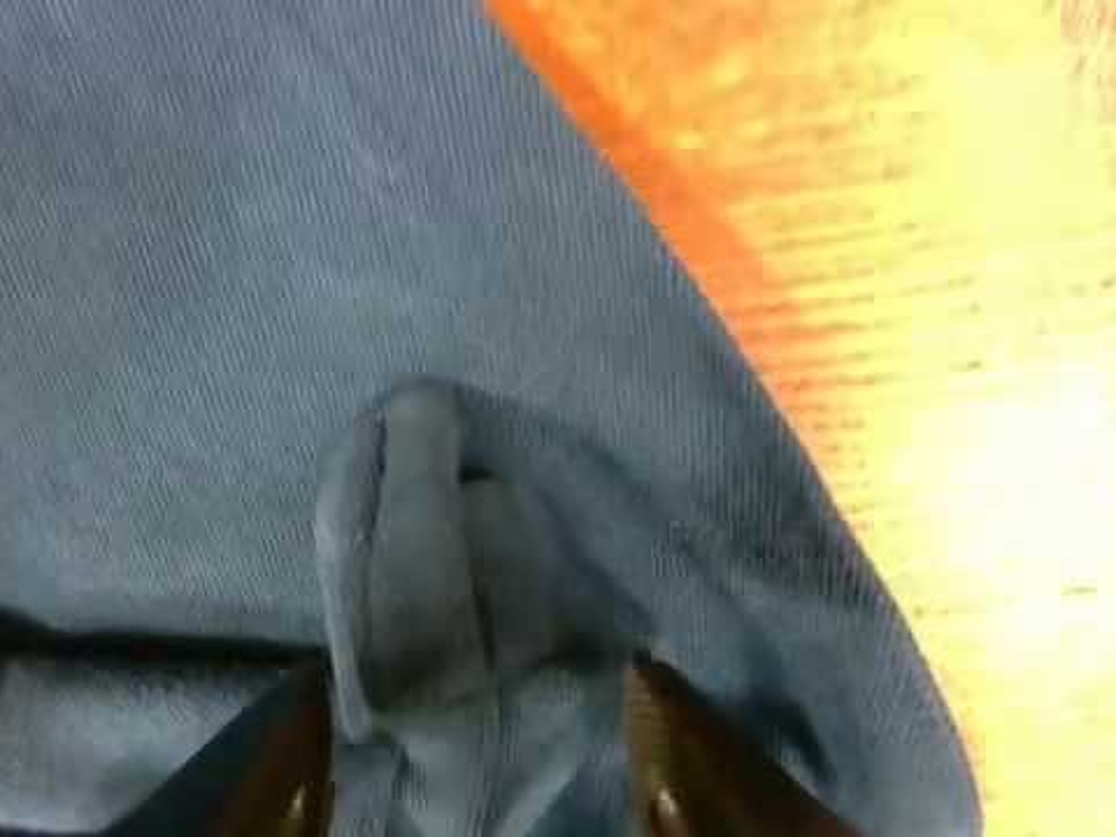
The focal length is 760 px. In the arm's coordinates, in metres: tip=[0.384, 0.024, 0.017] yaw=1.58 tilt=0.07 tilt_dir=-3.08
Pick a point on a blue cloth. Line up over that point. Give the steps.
Blue cloth: pixel (147, 222)
Where the gripper would land: (495, 583)
Offset right in the picture ≈ -0.047 m
Offset up in the picture ≈ 0.054 m
Picture right, in the arm's axes = (cos(yaw), sin(yaw)) = (cos(1.58), sin(1.58)) = (-0.009, 1.000)
Picture up, in the arm's axes = (-sin(yaw), cos(yaw)) = (-1.000, -0.009)
Move = offset right * picture right + offset up * picture up = -0.047 * (-0.009, 1.000) + 0.054 * (-1.000, -0.009) = (-0.054, -0.047) m
Target = tip + move = (0.384, 0.024) + (-0.054, -0.047) = (0.330, -0.023) m
Distance to move = sqrt((-0.054)^2 + (-0.047)^2) = 0.072 m
Already lined up (within 0.02 m)? 0.072 >= 0.02, so no
